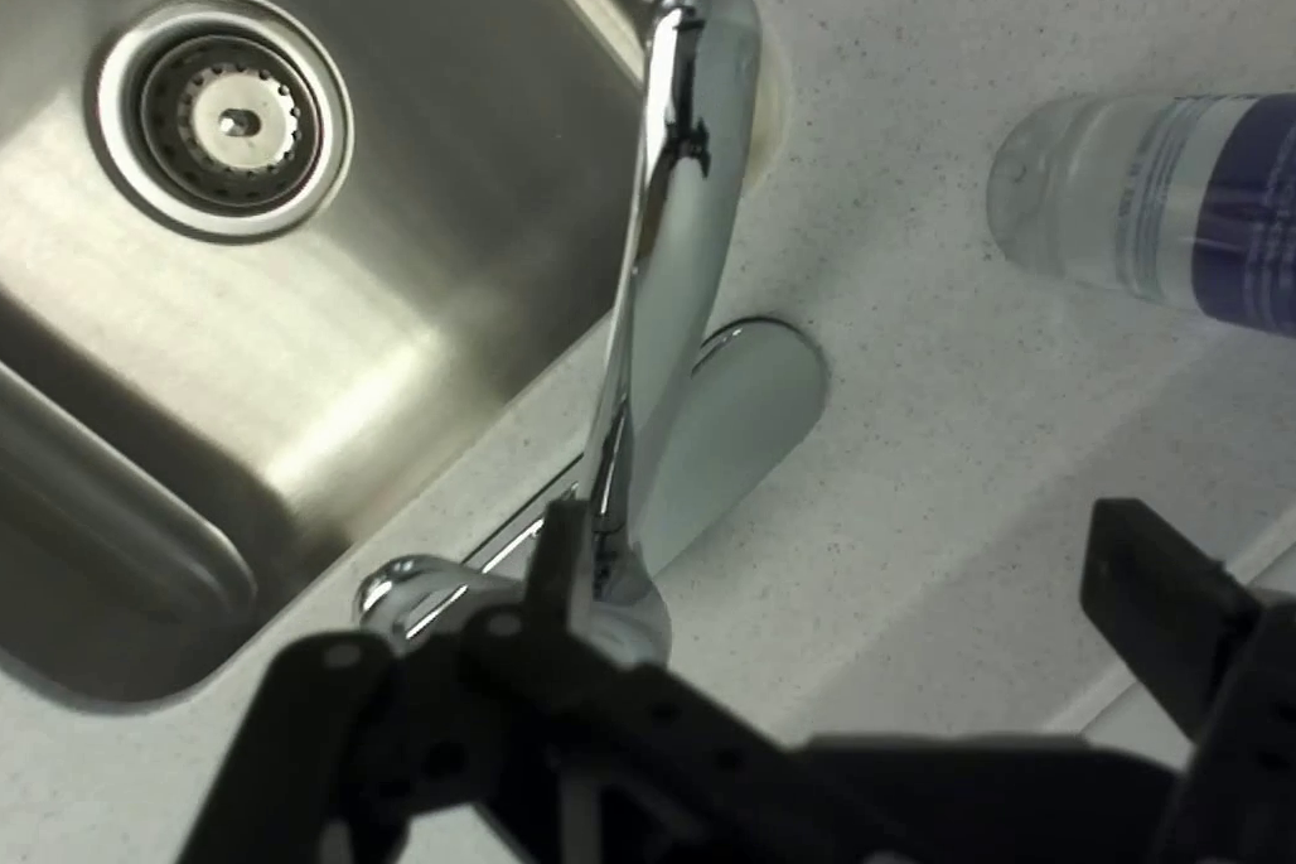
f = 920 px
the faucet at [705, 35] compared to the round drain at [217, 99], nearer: the faucet
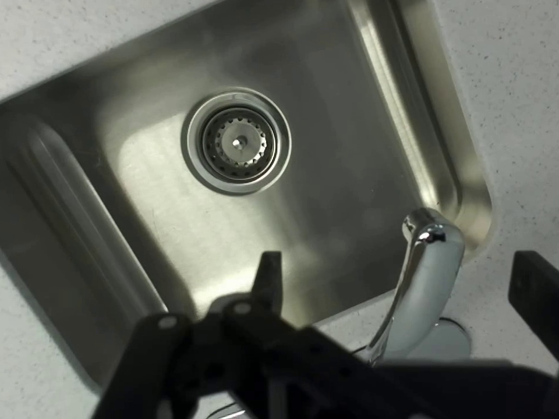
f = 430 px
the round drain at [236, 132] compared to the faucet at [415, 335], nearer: the faucet
